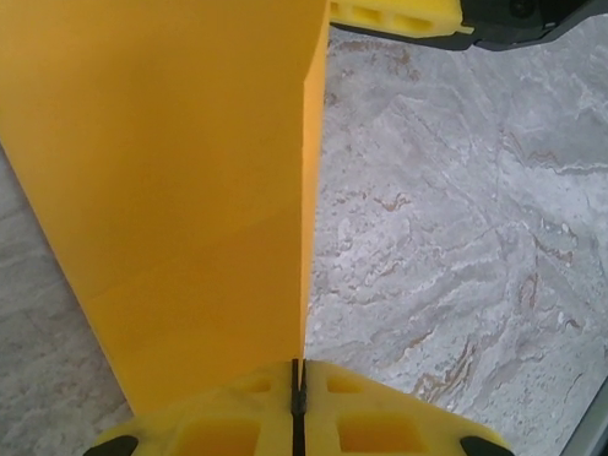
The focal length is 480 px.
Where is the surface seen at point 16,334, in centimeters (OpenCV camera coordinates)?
(-5.7, 2.1, 9.4)

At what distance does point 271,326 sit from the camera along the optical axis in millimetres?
118

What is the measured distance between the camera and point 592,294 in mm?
243

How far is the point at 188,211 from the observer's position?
105 millimetres

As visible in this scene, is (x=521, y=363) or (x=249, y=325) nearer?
(x=249, y=325)

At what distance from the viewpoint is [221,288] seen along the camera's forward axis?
4.36 inches

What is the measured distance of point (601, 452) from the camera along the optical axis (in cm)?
24.7

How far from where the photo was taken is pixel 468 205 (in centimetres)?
18.1

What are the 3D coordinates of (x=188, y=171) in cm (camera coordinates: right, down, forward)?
(-2.5, -1.2, 10.4)

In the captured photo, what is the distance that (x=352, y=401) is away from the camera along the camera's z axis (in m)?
0.074

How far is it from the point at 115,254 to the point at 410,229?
0.320ft

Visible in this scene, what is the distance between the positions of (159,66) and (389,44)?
0.086 metres

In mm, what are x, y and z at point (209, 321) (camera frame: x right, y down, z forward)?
(-22, 21, 110)

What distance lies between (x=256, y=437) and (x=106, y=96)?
0.231 feet

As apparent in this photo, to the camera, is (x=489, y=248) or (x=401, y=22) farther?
(x=489, y=248)

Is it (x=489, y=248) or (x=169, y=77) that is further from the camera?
(x=489, y=248)

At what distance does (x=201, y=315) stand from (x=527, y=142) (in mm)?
164

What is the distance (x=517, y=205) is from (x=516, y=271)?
1.08 inches

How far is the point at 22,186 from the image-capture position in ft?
0.304

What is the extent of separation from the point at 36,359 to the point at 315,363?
0.186 ft

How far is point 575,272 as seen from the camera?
0.232m

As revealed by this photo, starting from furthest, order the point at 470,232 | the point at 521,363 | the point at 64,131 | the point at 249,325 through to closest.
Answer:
the point at 521,363
the point at 470,232
the point at 249,325
the point at 64,131

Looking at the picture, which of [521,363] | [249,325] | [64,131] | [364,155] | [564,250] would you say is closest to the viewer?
[64,131]
